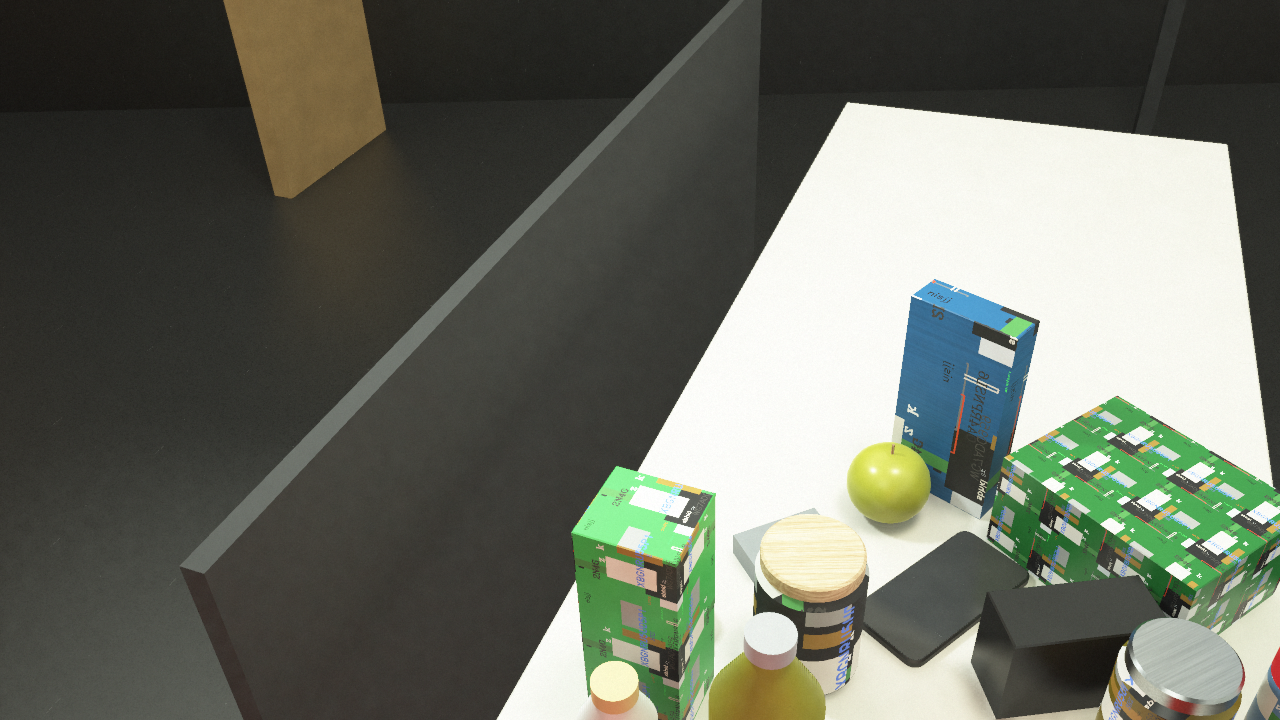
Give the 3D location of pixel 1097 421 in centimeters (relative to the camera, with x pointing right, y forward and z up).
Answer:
(38.7, 89.5, -5.2)

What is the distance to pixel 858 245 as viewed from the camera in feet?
4.38

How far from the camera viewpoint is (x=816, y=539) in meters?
0.76

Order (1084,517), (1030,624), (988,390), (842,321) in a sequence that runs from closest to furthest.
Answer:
1. (1030,624)
2. (1084,517)
3. (988,390)
4. (842,321)

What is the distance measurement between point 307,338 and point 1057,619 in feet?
7.34

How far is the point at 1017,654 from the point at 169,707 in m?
1.53

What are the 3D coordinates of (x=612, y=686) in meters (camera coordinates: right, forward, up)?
(-0.017, 0.650, -0.200)

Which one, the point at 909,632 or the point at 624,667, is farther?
the point at 909,632

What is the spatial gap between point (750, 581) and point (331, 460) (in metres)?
0.36

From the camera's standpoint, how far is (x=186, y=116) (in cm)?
385.8

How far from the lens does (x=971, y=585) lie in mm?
867

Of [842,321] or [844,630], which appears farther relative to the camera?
[842,321]

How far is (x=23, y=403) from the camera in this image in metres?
2.48

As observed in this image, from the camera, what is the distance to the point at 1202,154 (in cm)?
150.6

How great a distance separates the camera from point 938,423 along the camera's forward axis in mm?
921

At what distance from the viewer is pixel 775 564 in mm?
745

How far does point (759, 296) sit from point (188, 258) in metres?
2.28
